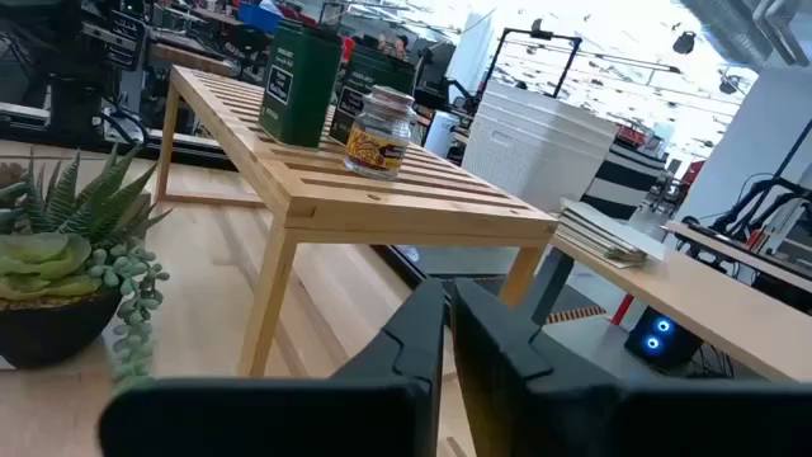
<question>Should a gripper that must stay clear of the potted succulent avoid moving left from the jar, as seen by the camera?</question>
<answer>Yes.</answer>
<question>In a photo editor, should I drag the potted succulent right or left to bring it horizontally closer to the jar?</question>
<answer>Right.</answer>
